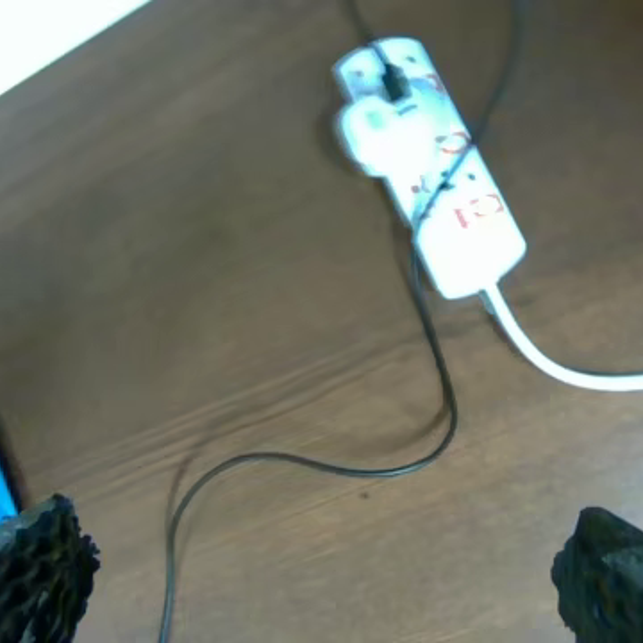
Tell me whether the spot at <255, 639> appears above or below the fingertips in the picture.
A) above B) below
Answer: B
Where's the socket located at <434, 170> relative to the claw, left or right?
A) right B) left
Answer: A
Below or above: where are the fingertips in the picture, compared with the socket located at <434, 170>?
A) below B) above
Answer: A
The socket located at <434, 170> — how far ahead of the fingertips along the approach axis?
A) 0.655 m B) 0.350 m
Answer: B
